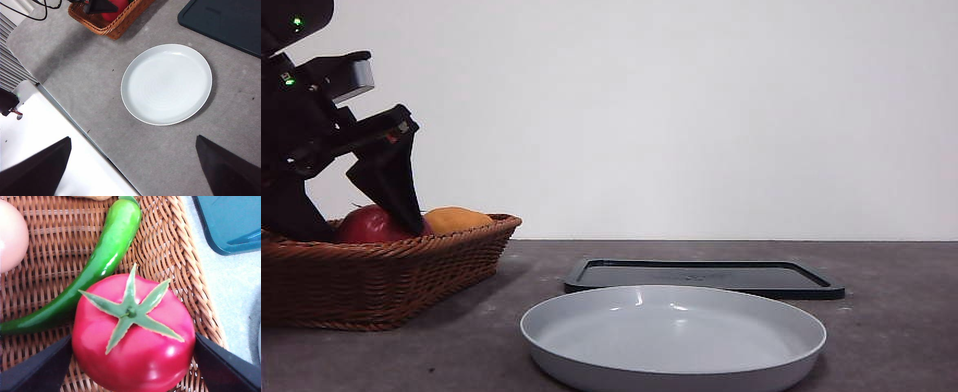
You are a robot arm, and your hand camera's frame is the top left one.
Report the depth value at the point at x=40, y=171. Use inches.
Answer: 3.5 inches
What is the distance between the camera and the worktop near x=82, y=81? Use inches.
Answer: 18.7 inches
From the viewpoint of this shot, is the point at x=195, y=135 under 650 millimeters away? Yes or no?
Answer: yes
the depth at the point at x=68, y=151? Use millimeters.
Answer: 118 millimeters
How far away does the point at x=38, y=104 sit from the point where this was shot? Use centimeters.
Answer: 49.6 centimeters
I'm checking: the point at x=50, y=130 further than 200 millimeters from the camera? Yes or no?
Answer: yes
